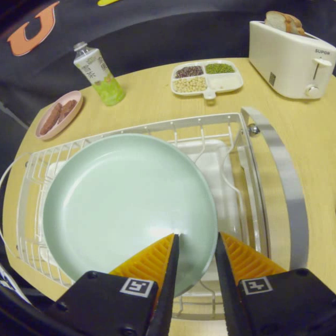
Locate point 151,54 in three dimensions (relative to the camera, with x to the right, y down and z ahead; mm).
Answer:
(-77, -439, 452)

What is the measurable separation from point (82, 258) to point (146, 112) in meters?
0.33

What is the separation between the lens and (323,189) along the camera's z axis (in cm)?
18.2

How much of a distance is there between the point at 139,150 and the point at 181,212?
3.75 inches

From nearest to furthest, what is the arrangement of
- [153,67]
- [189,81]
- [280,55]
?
[280,55] → [189,81] → [153,67]

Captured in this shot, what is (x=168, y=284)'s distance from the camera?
0.07 m

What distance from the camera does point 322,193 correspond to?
0.18 meters

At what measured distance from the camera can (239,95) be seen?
1.004ft

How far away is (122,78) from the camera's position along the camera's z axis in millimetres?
477

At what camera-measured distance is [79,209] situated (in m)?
0.21

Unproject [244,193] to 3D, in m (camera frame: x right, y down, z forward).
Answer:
(0.108, 0.041, 0.221)

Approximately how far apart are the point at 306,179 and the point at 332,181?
5.8 centimetres

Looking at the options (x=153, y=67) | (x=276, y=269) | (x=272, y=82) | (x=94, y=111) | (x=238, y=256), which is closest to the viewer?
(x=276, y=269)

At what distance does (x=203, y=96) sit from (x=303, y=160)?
246 mm

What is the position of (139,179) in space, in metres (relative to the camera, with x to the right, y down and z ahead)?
(-0.034, 0.016, 0.200)

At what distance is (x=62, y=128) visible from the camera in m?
0.41

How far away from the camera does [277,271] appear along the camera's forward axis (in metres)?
0.07

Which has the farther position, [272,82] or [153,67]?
[153,67]

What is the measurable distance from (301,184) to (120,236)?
26.5cm

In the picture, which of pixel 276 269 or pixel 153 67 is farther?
pixel 153 67

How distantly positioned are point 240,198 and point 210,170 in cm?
6.7

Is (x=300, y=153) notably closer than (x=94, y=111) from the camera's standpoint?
Yes

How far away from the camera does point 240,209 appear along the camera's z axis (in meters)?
0.21
